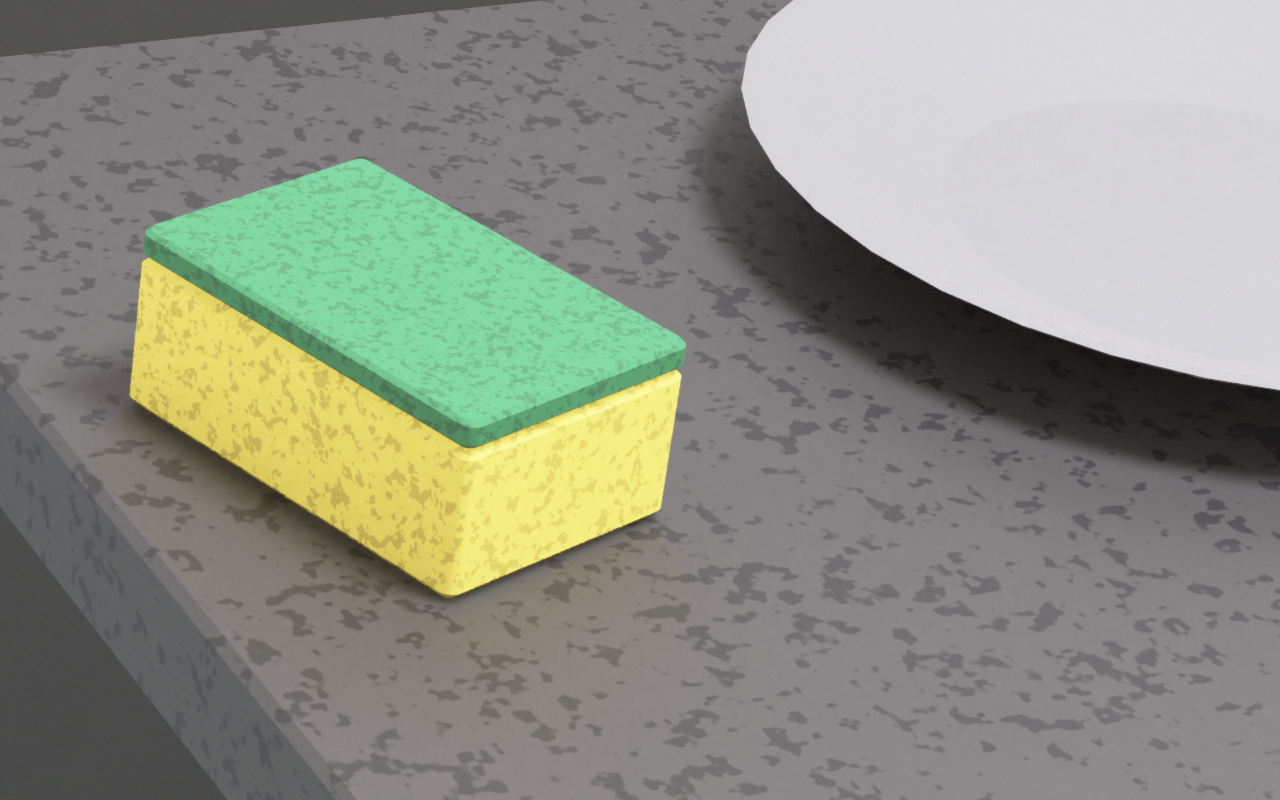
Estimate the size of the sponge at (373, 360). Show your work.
Physical size: about 11.2 cm
Edges: (145, 231), (647, 515)
Size in the image = sqrt((647 - 145)^2 + (515 - 231)^2) = 577 px
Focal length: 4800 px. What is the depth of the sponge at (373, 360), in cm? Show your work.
Distance = focal length * physical size / size in the image = 4800 * 11.2 / 577 = 93.2 cm
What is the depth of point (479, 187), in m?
1.05
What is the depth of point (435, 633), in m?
0.89
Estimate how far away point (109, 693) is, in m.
1.55
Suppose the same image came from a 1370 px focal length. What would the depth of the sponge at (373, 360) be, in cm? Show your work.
Distance = focal length * physical size / size in the image = 1370 * 11.2 / 577 = 26.6 cm
